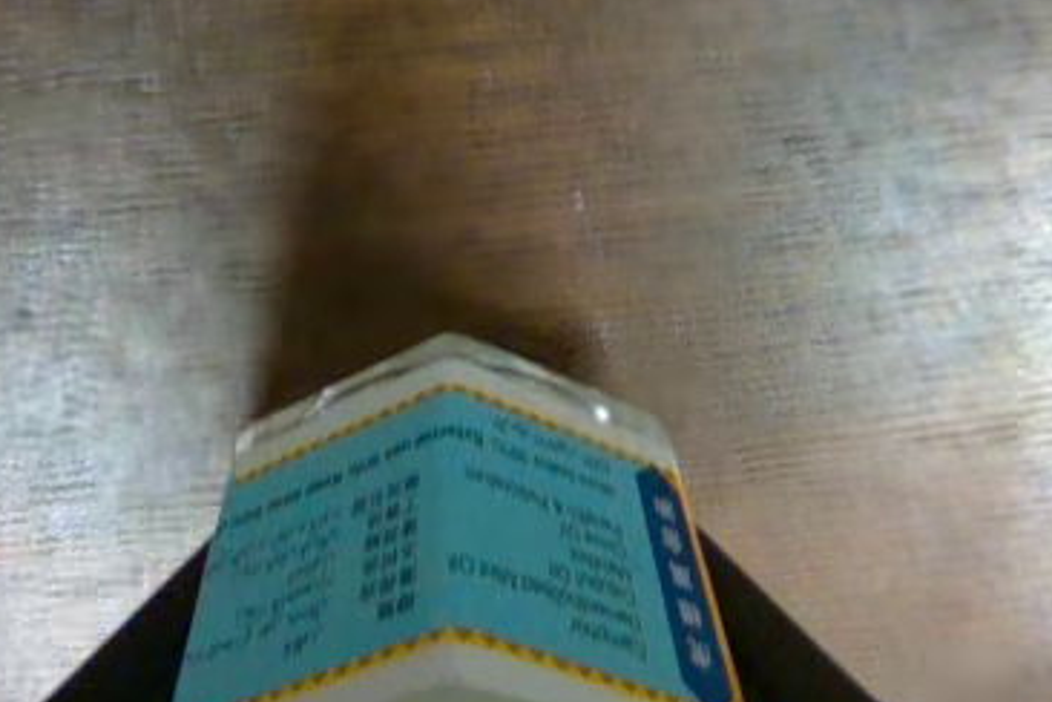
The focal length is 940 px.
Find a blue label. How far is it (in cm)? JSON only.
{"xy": [452, 545], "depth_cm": 6.7}
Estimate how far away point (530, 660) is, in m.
0.063
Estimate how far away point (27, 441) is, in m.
0.096
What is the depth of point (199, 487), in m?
0.101
